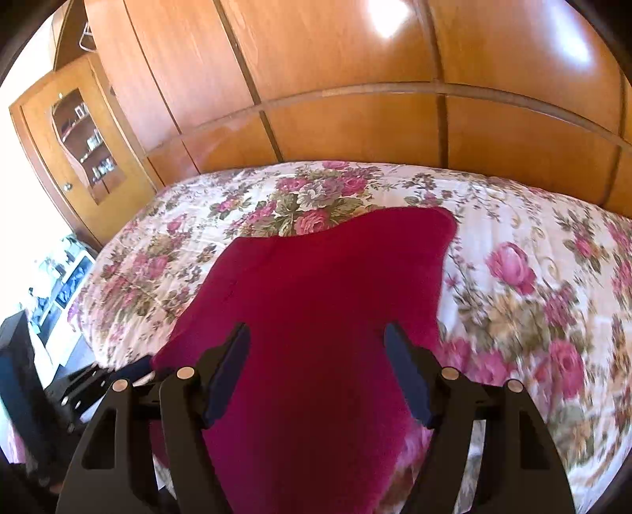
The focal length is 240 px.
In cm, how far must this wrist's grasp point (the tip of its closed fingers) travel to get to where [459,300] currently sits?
14.7

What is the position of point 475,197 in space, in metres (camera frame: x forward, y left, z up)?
(0.269, -0.220, 0.093)

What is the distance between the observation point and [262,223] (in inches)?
14.56

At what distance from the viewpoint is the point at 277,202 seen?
39.3 centimetres

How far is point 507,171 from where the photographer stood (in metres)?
0.32

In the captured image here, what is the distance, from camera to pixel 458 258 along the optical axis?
0.22 metres

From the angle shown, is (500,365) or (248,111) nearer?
(500,365)

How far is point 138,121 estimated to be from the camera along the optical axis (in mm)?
689

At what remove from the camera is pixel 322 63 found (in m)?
0.34

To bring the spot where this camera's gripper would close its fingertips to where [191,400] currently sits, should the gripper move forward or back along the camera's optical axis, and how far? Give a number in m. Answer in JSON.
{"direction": "back", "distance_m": 0.066}

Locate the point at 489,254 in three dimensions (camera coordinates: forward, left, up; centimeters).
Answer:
(21.2, -18.9, 1.2)

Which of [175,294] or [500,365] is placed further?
[175,294]

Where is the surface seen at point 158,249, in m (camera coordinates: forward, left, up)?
(0.433, 0.327, 0.033)

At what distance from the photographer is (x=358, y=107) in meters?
0.39

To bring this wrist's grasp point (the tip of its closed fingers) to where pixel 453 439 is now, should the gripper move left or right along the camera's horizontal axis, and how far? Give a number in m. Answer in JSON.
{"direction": "right", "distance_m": 0.037}

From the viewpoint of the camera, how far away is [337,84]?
366 mm

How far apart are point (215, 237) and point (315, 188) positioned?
18.8 cm

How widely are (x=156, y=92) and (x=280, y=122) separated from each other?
1.718 feet

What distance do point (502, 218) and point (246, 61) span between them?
22.61 inches

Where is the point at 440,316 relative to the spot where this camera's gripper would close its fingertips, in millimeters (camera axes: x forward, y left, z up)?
(62, -110, -9)

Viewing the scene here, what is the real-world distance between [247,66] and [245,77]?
0.03m

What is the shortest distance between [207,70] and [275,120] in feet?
0.83

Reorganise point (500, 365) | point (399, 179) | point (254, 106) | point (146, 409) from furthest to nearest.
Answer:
point (254, 106)
point (399, 179)
point (500, 365)
point (146, 409)

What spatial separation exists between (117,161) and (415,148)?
2183 millimetres

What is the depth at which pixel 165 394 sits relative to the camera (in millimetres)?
60

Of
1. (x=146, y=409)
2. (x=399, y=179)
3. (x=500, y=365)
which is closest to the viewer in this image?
(x=146, y=409)

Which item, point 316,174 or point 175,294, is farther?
point 316,174
